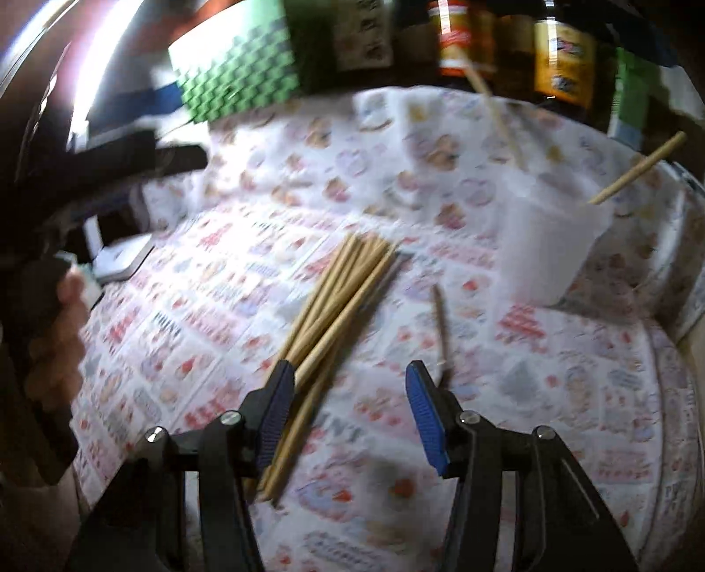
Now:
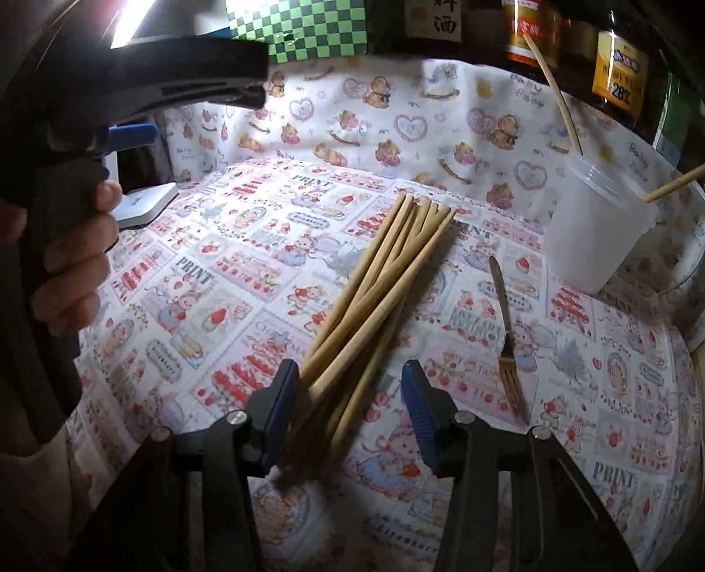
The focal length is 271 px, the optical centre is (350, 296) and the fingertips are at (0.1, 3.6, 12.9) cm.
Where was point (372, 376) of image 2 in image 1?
[308, 414]
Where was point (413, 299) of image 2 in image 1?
[350, 340]
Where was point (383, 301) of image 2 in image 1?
[320, 341]
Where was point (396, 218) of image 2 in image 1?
[340, 257]
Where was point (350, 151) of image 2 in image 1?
[303, 192]
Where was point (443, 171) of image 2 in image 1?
[390, 201]
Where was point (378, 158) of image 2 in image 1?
[328, 196]
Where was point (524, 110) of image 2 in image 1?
[460, 127]
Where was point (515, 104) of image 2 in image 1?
[450, 122]
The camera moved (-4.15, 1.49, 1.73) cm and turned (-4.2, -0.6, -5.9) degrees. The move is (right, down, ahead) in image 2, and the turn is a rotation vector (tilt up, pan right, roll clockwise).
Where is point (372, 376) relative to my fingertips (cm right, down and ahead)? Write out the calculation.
In image 1: (308, 414)
Lens distortion: small
Corrected for the turn = (308, 414) rotated by (4.2, 0.6, 5.9) degrees = (301, 386)
Parallax in x = 301 − 372 = -71 px
Pixels from centre = 301 − 350 = -49 px
Depth = (focal length × move right − pixels from centre × move ahead) / parallax = (271 × (-4.15) − (-49) × 1.73) / (-71) = (-1124.65 − (-84.77)) / (-71) = -1039.88 / (-71) = 14.6 cm
Right of the camera = (x − centre x) × depth / focal length = (372 − 350) × 14.6 / 271 = 1.2 cm
Down from the camera = (y − centre y) × depth / focal length = (376 − 296) × 14.6 / 271 = 4.3 cm
From the fingertips = (right, down, depth) − fingertips = (1.2, 4.3, 14.6) − (0.1, 3.6, 12.9) = (1.1, 0.7, 1.7) cm
Between the fingers? maybe
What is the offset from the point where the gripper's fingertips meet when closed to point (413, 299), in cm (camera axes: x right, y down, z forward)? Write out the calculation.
In image 1: (350, 340)
Lens distortion: small
Corrected for the turn = (350, 340) rotated by (4.2, 0.6, 5.9) degrees = (349, 320)
Parallax in x = 349 − 413 = -64 px
Pixels from centre = 349 − 350 = -1 px
Depth = (focal length × move right − pixels from centre × move ahead) / parallax = (271 × (-4.15) − (-1) × 1.73) / (-64) = (-1124.65 − (-1.73)) / (-64) = -1122.92 / (-64) = 17.5 cm
Right of the camera = (x − centre x) × depth / focal length = (413 − 350) × 17.5 / 271 = 4.1 cm
Down from the camera = (y − centre y) × depth / focal length = (299 − 296) × 17.5 / 271 = 0.2 cm
From the fingertips = (right, down, depth) − fingertips = (4.1, 0.2, 17.5) − (0.1, 3.6, 12.9) = (4.0, -3.4, 4.6) cm
Between the fingers? no
